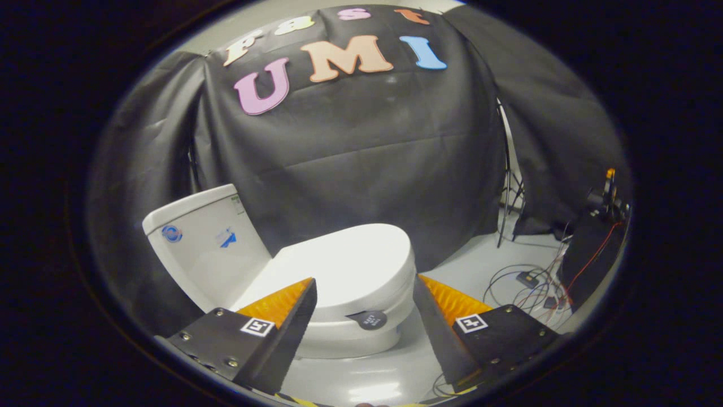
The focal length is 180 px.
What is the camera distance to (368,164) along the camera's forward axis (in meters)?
0.731

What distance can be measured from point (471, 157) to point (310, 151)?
70.9cm

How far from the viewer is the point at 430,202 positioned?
0.790 meters

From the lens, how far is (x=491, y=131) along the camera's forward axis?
0.672m

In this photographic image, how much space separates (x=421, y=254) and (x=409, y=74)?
989mm

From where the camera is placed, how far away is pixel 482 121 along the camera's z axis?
0.646 meters

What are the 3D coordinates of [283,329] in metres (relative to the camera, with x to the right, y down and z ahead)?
(-0.042, 0.069, 0.068)

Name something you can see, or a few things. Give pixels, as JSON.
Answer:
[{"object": "white oval plastic toilet lid", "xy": [353, 263]}, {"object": "white ceramic cistern", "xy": [203, 243]}, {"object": "small round dark sticker", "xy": [371, 320]}]

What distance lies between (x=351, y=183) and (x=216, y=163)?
0.664 meters

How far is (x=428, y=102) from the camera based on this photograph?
0.630 meters

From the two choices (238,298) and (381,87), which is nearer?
(238,298)

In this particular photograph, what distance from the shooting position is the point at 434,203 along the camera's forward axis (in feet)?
2.602

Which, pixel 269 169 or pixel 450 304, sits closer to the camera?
pixel 450 304

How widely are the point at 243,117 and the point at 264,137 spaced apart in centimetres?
20.5

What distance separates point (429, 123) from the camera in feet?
2.181

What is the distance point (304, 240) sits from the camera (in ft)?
2.766

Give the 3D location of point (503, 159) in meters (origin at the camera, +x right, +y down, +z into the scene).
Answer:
(0.742, -0.317, 0.764)

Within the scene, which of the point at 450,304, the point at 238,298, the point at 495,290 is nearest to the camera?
the point at 450,304
